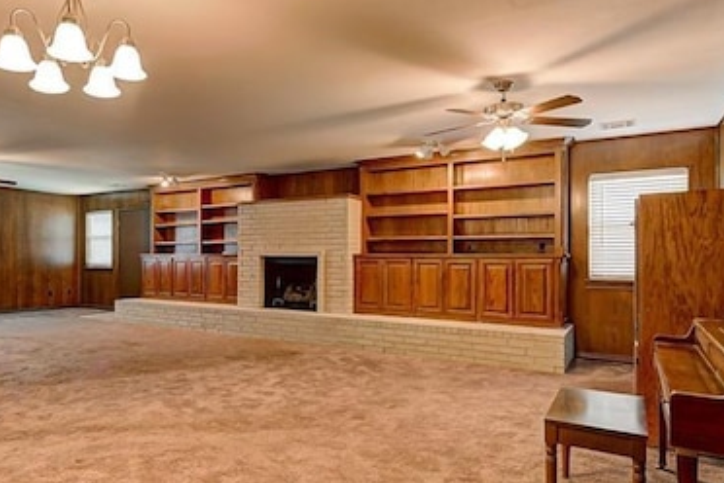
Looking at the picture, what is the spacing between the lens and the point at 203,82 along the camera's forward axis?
404 centimetres

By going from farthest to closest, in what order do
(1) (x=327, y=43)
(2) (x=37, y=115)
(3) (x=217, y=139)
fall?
(3) (x=217, y=139), (2) (x=37, y=115), (1) (x=327, y=43)

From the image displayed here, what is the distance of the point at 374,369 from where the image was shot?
218 inches

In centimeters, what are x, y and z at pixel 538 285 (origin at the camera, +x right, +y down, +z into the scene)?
(192, 50, 639)

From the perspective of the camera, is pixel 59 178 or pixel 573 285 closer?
pixel 573 285

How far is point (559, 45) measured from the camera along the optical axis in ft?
11.9

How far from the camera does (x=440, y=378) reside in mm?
5191

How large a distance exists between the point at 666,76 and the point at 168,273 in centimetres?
776

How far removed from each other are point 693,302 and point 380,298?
14.2 ft

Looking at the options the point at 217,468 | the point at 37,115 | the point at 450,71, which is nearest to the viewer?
the point at 217,468

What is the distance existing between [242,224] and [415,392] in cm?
462

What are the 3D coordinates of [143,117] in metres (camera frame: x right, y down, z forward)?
(-2.16, -1.21, 5.03)

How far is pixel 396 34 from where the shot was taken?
10.9 ft

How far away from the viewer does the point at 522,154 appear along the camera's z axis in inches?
274

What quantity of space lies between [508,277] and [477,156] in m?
1.63

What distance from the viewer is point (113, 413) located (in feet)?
12.0

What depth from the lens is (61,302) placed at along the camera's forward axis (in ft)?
34.9

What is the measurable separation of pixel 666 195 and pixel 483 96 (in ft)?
5.78

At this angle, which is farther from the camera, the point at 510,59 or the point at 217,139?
the point at 217,139

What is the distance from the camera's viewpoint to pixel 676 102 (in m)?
5.20

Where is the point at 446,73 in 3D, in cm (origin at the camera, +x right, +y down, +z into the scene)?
(58, -121, 406)

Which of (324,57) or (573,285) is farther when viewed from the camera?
(573,285)

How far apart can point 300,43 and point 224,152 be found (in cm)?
378
